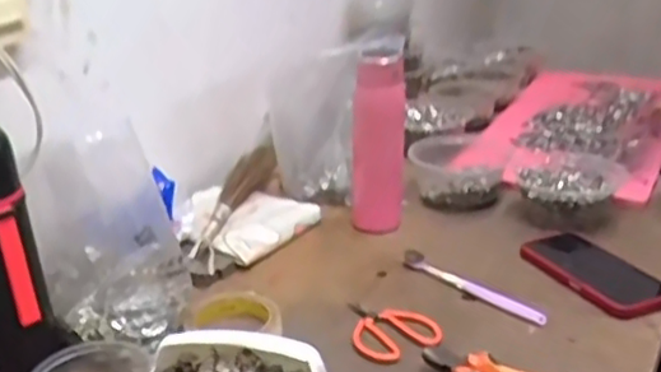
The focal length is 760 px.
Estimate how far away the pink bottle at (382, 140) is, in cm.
93.3
